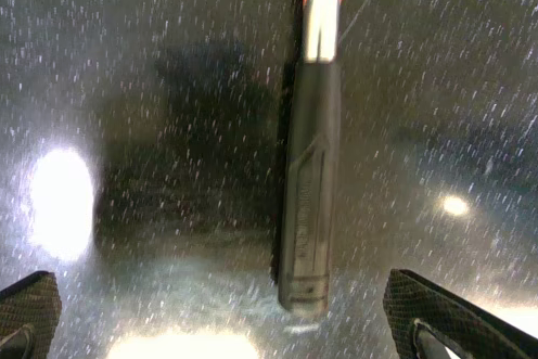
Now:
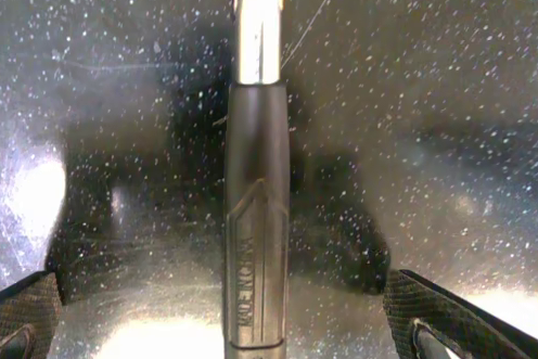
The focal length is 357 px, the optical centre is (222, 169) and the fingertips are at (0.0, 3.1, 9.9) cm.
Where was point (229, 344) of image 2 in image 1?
[285, 276]
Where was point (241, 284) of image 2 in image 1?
[299, 224]
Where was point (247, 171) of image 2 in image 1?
[311, 127]
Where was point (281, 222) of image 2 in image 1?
[333, 173]
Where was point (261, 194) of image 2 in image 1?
[320, 147]
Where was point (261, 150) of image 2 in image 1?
[322, 111]
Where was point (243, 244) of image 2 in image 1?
[303, 189]
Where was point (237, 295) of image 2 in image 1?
[294, 233]
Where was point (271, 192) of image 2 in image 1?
[328, 146]
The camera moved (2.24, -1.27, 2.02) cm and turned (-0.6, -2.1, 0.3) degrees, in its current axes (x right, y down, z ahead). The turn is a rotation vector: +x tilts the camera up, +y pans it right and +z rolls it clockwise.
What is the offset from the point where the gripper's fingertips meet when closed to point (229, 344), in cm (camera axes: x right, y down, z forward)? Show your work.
Same point in image 1: (285, 276)
Lens distortion: small
Without the rotation = (285, 276) rotated by (0.6, 2.1, -0.3) degrees = (299, 272)
Disparity in y = 272 - 344 = -72 px
Pixels from centre = 272 - 169 = 103 px
Depth = (focal length * move down - pixels from centre * move ahead) / disparity = (357 * (-1.27) - 103 * 2.02) / (-72) = (-453.39 - 208.06) / (-72) = -661.45 / (-72) = 9.2 cm
Right of the camera = (x - centre x) * depth / focal length = (229 - 222) * 9.2 / 357 = 0.2 cm
Down from the camera = (y - centre y) * depth / focal length = (344 - 169) * 9.2 / 357 = 4.5 cm
From the fingertips = (right, down, depth) - fingertips = (0.2, 4.5, 9.2) - (0.0, 3.1, 9.9) = (0.2, 1.4, -0.7) cm
Between the fingers? yes
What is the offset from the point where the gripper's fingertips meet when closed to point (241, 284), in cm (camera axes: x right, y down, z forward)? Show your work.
Same point in image 1: (299, 224)
Lens distortion: small
Without the rotation = (299, 224) rotated by (0.6, 2.1, -0.3) degrees = (313, 220)
Disparity in x = 313 - 241 = 72 px
Pixels from centre = 313 - 222 = 91 px
Depth = (focal length * move right - pixels from centre * move ahead) / disparity = (357 * 2.24 - 91 * 2.02) / 72 = (799.68 - 183.82) / 72 = 615.86 / 72 = 8.6 cm
Right of the camera = (x - centre x) * depth / focal length = (241 - 222) * 8.6 / 357 = 0.5 cm
Down from the camera = (y - centre y) * depth / focal length = (284 - 169) * 8.6 / 357 = 2.8 cm
From the fingertips = (right, down, depth) - fingertips = (0.5, 2.8, 8.6) - (0.0, 3.1, 9.9) = (0.5, -0.3, -1.3) cm
Between the fingers? yes
